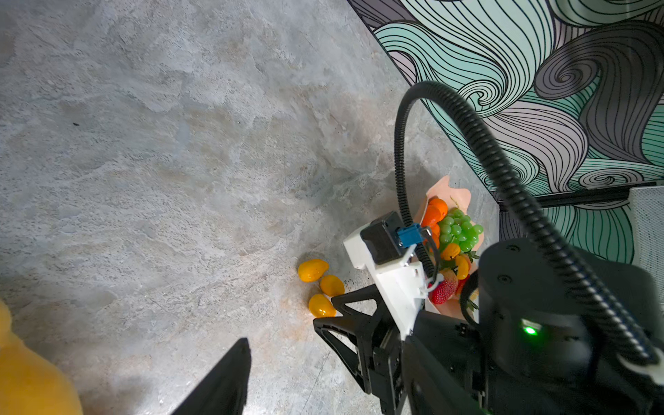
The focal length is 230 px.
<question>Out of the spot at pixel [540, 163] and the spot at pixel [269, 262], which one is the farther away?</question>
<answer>the spot at pixel [540, 163]</answer>
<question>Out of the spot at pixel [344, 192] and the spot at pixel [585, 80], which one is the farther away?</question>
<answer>the spot at pixel [585, 80]</answer>
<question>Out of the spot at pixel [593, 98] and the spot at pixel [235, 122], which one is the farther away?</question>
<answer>the spot at pixel [593, 98]</answer>
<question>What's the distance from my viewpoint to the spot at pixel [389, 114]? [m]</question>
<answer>approximately 0.447 m</answer>
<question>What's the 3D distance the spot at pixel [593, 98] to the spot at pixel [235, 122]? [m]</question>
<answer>approximately 0.708 m</answer>
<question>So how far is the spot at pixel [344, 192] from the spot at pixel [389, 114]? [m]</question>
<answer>approximately 0.202 m</answer>
